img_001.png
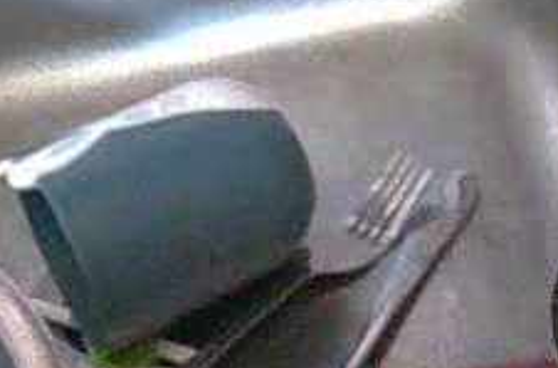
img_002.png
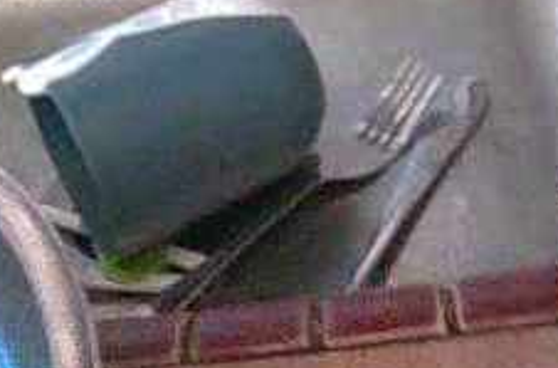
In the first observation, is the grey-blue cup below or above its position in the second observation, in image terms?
Below
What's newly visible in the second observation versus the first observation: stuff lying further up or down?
Down
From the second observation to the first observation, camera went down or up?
Up
